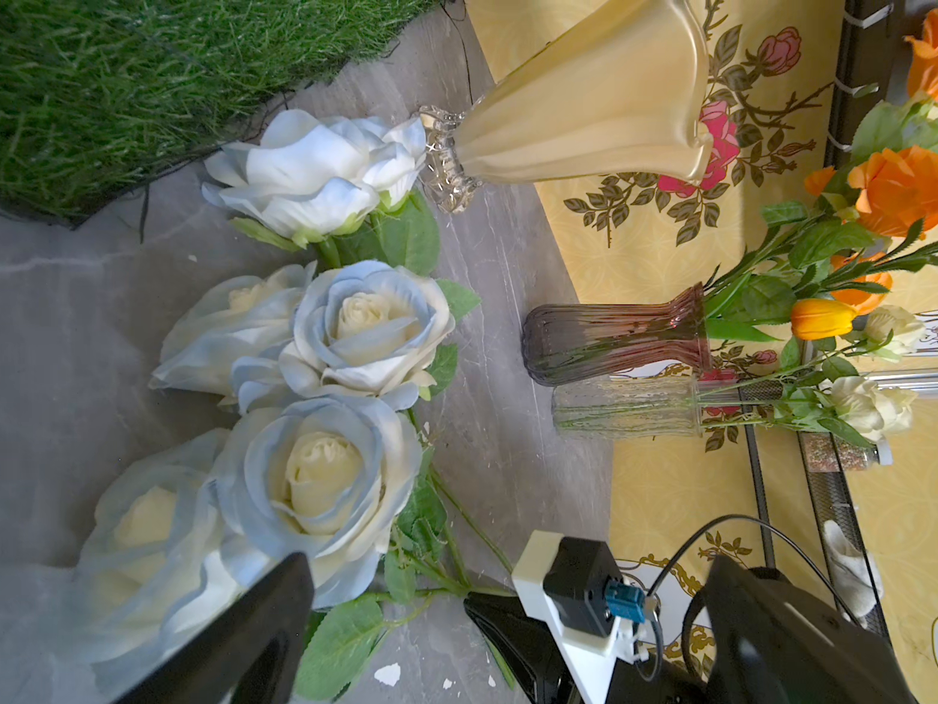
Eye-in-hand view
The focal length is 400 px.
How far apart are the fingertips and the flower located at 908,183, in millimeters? 402 millimeters
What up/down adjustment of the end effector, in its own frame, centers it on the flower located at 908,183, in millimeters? up 56 millimeters
